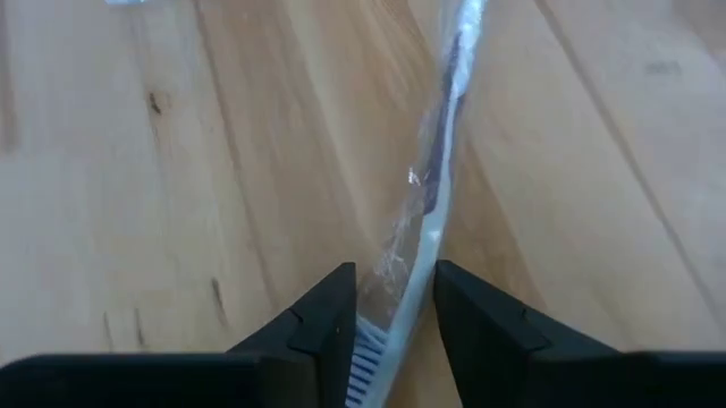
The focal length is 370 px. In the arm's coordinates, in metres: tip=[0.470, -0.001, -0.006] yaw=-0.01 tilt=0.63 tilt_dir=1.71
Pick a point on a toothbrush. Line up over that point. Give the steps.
Toothbrush: at (437, 217)
Where the gripper would land: (399, 271)
Error right in the picture ≈ 0.012 m
Error up in the picture ≈ 0.016 m
Picture right, in the arm's axes = (cos(yaw), sin(yaw)) = (cos(-0.01), sin(-0.01)) = (1.000, -0.010)
Picture up, in the arm's axes = (-sin(yaw), cos(yaw)) = (0.010, 1.000)
Move = error right · picture right + error up · picture up = 0.012 · (1.000, -0.010) + 0.016 · (0.010, 1.000) = (0.012, 0.016) m
Target = tip + move = (0.470, -0.001) + (0.012, 0.016) = (0.482, 0.015) m
Length of the move = √(0.012² + 0.016²) = 0.02000 m
Lined up before the move (within 0.02 m)? 0.02000 ≥ 0.02, so no
